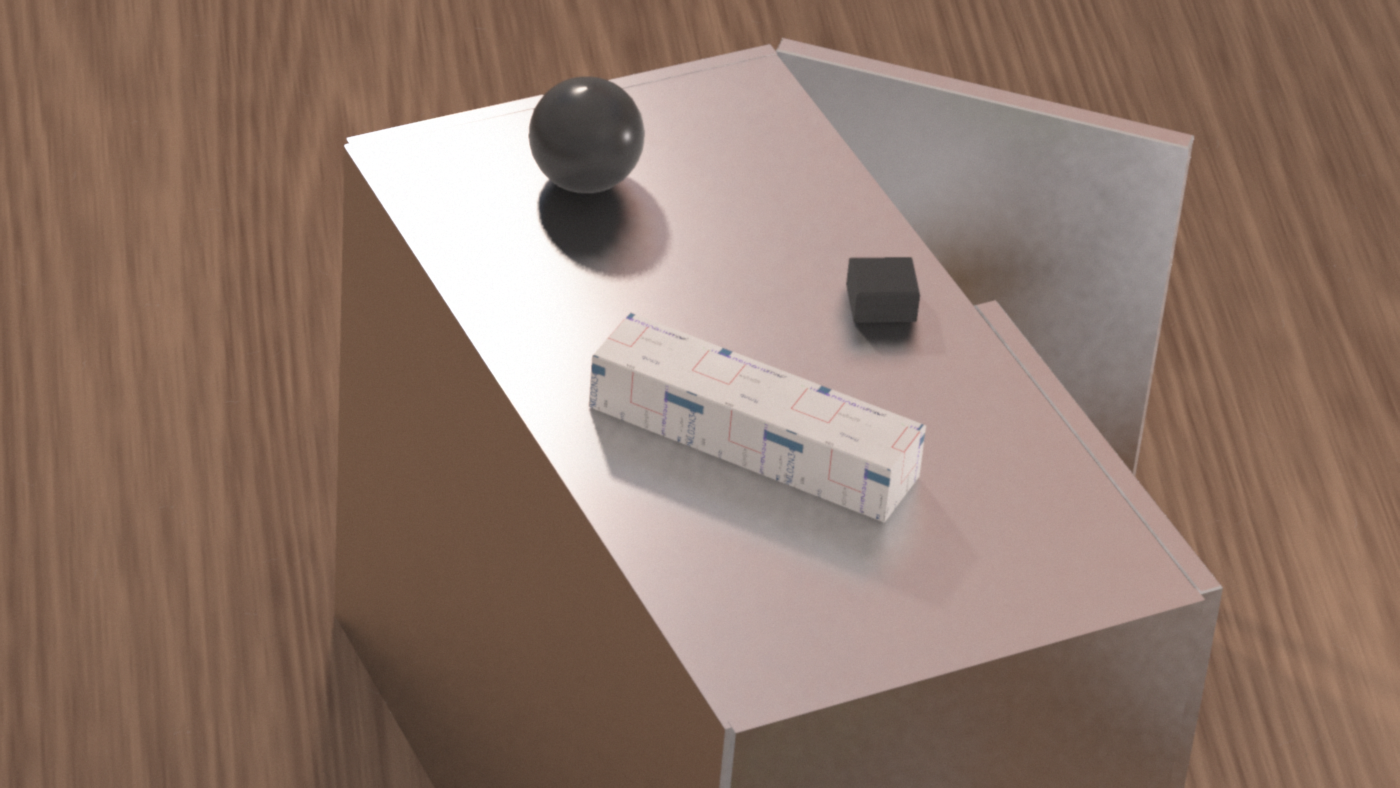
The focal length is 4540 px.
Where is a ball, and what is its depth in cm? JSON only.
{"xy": [586, 134], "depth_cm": 256.1}
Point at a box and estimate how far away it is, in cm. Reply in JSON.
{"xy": [757, 416], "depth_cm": 240.9}
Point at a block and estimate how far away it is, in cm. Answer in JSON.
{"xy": [883, 289], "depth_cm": 252.4}
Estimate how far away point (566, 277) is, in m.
2.548
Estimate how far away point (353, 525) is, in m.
2.784
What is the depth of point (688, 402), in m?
2.425
